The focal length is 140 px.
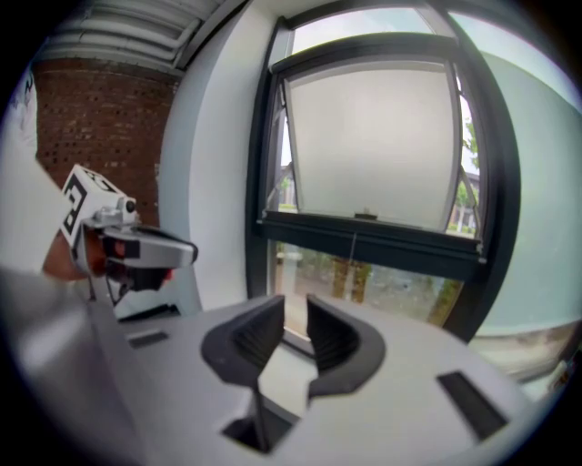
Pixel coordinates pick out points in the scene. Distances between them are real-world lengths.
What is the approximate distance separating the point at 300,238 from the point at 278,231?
0.340ft

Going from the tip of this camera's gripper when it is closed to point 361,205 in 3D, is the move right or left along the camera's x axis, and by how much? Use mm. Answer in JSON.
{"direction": "right", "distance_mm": 366}

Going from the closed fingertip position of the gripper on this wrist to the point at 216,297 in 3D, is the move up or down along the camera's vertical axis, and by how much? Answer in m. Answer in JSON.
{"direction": "down", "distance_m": 0.250}

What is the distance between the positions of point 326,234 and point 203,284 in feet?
1.691

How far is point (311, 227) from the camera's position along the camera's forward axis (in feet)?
1.563

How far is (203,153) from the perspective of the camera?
0.394m

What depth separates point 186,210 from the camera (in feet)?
1.341

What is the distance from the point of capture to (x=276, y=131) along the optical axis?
0.615 meters

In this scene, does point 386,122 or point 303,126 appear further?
point 303,126

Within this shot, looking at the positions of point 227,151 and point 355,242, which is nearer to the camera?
point 355,242

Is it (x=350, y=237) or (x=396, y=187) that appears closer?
(x=350, y=237)

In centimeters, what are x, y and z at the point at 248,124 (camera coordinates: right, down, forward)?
(-20.2, -48.0, 52.0)

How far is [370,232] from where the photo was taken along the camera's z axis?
0.376 metres

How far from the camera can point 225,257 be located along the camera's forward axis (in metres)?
0.556

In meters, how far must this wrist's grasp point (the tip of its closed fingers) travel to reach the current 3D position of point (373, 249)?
0.372

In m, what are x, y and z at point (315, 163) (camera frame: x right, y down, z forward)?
(0.121, -0.362, 0.703)

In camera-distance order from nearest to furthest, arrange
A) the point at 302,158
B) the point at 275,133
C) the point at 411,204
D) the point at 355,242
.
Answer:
the point at 355,242
the point at 411,204
the point at 275,133
the point at 302,158

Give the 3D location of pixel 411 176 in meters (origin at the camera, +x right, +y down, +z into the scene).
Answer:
(0.535, -0.241, 0.482)

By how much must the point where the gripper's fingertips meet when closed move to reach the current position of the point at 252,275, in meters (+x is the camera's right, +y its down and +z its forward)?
(-0.201, 0.182, 0.558)

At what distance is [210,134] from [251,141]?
0.194 metres

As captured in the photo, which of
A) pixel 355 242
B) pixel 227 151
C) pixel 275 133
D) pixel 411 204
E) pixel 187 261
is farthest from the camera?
pixel 275 133

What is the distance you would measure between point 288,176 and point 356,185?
0.394 metres

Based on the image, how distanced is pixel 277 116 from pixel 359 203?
2.023ft

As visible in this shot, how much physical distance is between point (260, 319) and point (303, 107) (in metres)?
0.868

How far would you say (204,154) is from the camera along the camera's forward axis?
398 millimetres

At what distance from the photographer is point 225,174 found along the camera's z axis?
0.491 metres

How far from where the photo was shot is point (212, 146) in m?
0.415
